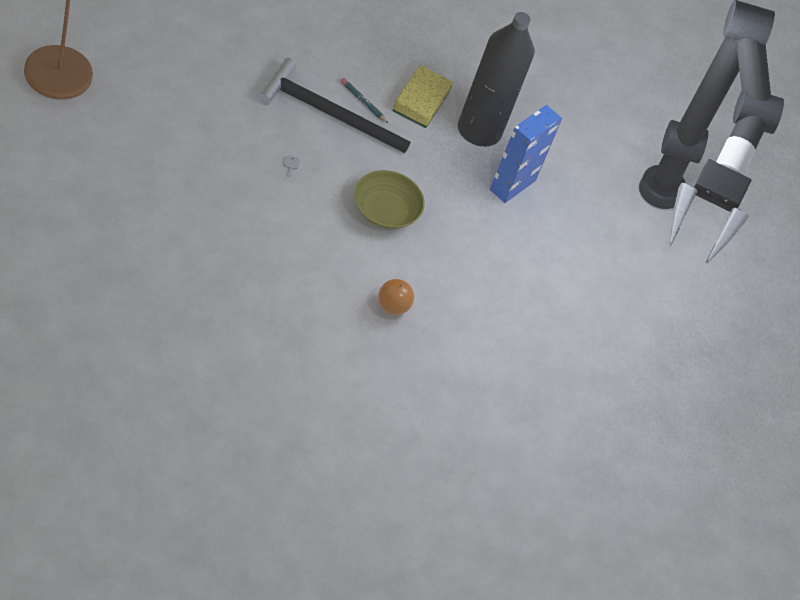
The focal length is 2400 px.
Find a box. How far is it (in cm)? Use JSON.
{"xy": [525, 153], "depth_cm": 433.8}
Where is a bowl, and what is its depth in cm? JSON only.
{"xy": [389, 199], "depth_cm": 439.3}
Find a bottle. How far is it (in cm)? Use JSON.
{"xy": [497, 83], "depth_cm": 438.4}
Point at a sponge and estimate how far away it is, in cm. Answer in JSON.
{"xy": [422, 96], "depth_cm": 452.2}
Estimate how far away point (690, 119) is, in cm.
434.7
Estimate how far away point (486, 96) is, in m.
4.419
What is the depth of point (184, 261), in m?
4.212
